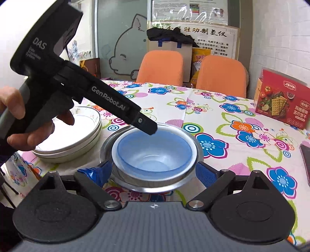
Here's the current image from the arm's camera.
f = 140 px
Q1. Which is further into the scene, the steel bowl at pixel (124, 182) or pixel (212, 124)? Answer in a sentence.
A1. It would be pixel (212, 124).

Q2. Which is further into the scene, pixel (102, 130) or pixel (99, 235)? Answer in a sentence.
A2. It would be pixel (102, 130).

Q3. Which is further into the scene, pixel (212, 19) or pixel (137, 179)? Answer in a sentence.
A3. It would be pixel (212, 19).

